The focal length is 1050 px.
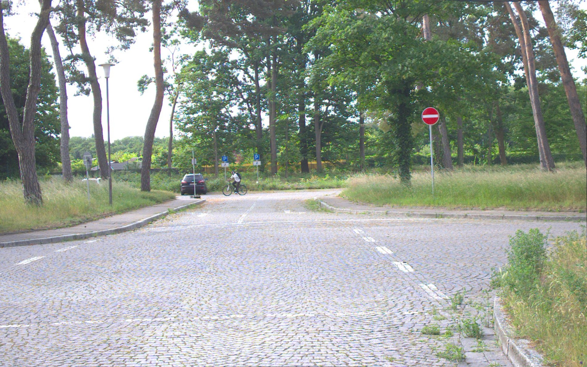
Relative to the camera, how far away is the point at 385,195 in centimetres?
4056

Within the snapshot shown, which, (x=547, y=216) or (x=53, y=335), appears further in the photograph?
(x=547, y=216)

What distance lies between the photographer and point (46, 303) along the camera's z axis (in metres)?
12.3

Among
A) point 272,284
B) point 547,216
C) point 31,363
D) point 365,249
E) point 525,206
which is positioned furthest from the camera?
point 525,206

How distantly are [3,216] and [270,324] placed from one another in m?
22.6

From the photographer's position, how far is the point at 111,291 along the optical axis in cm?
1325

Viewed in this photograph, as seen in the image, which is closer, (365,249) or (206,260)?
(206,260)

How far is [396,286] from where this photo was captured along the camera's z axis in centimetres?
1307

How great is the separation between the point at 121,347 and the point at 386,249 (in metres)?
10.2

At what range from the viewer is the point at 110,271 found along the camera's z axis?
1604cm

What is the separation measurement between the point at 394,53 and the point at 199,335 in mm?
30976

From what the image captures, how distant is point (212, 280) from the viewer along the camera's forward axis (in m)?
14.2

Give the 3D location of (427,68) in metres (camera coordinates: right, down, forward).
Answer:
(4.77, -3.86, 36.72)

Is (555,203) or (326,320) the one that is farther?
(555,203)

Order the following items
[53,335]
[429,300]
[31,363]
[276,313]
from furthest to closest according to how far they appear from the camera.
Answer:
[429,300] → [276,313] → [53,335] → [31,363]

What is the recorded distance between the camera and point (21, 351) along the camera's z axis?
9.11m

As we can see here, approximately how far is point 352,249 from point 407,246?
1085 millimetres

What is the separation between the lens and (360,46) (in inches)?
1578

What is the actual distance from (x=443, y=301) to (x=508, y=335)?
2.77 meters

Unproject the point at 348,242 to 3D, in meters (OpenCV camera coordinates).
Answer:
(1.14, 1.24, 20.80)

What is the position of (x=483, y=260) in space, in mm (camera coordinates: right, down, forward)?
(2958, 1232, 16117)

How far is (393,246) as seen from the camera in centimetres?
1935

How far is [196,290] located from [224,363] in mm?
5047
